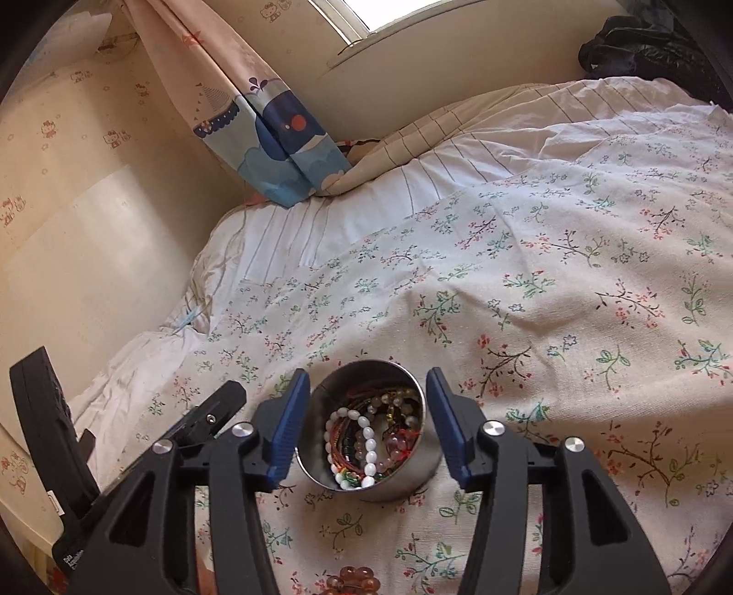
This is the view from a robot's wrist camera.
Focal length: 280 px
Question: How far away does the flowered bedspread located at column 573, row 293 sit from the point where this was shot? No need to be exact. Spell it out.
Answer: Sixteen centimetres.

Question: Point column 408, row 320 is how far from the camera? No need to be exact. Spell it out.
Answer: Twenty-five centimetres.

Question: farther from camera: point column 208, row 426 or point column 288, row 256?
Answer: Point column 288, row 256.

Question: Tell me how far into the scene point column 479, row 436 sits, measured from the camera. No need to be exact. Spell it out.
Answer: Seven centimetres.

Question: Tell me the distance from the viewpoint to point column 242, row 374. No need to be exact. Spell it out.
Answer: Thirty-eight centimetres.

